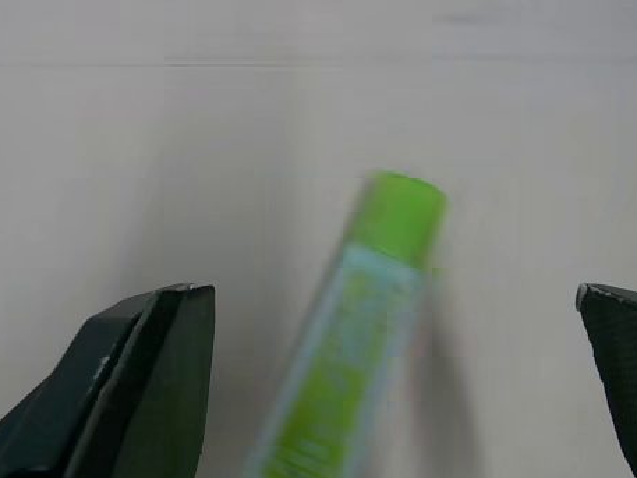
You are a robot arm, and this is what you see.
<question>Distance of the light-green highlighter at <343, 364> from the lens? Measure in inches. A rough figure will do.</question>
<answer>6 in</answer>
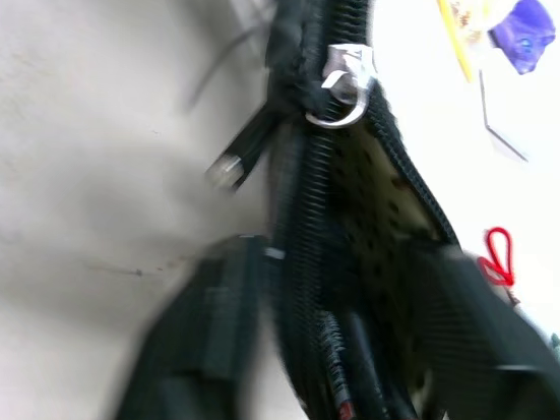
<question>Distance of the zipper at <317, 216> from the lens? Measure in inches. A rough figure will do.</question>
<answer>4 in</answer>
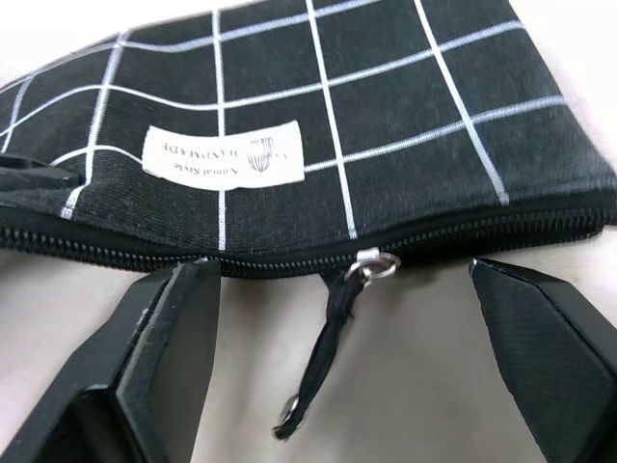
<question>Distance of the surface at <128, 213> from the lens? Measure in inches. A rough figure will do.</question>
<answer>4 in</answer>
